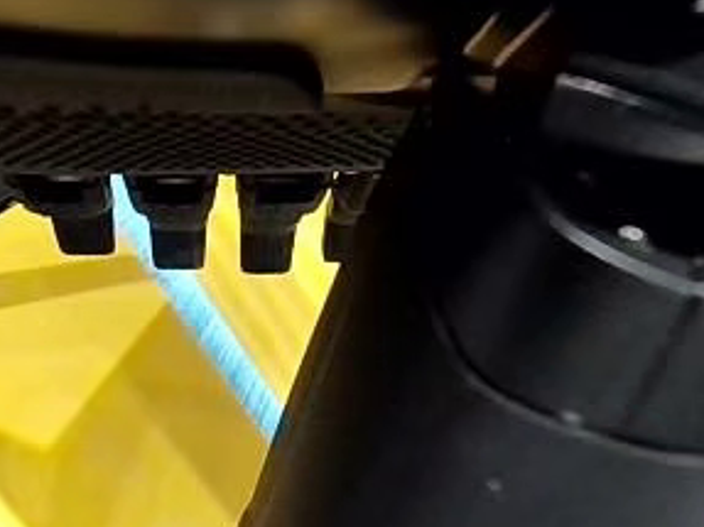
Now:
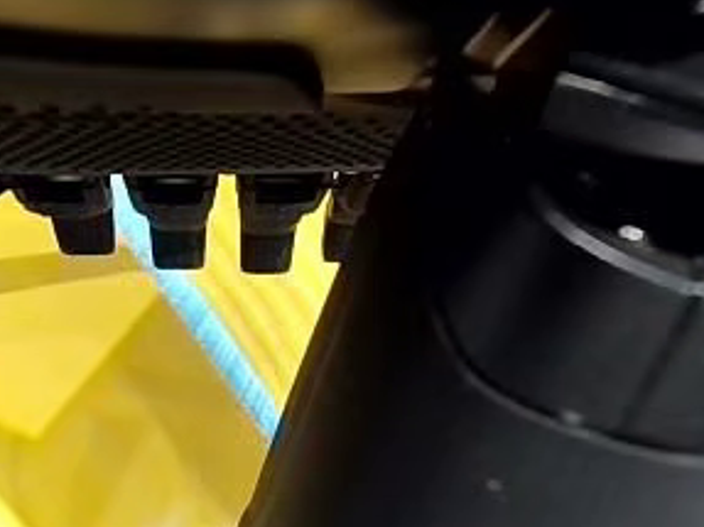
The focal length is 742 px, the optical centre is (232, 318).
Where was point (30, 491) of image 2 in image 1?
[39, 501]
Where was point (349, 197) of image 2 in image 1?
on the gripper
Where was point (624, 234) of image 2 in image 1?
on the gripper
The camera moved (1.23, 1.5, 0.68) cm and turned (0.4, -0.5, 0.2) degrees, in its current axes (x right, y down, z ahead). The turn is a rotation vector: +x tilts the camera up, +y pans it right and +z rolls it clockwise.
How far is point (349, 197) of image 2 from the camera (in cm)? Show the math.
In image 1: it moves with the camera, so can't triangulate
Depth ~ 15.2 cm
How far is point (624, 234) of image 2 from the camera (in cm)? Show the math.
In image 1: it moves with the camera, so can't triangulate
Depth ~ 4.8 cm
